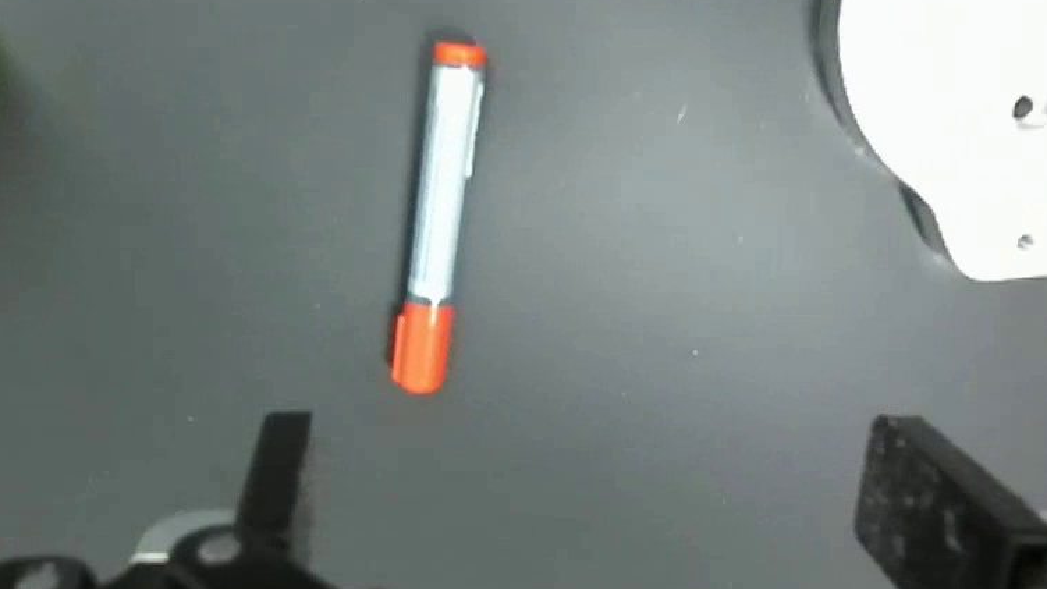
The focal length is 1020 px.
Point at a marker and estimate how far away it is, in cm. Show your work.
Pixel: (443, 188)
Opposite edges: (413, 393), (461, 41)
Size in the image = sqrt((461 - 413)^2 + (393 - 41)^2) = 355 px
Real size: about 13.1 cm
Depth = focal length * real size / size in the image = 1020 * 13.1 / 355 = 37.6 cm
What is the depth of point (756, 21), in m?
0.35
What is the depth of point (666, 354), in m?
0.40
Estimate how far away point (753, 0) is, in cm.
35.0
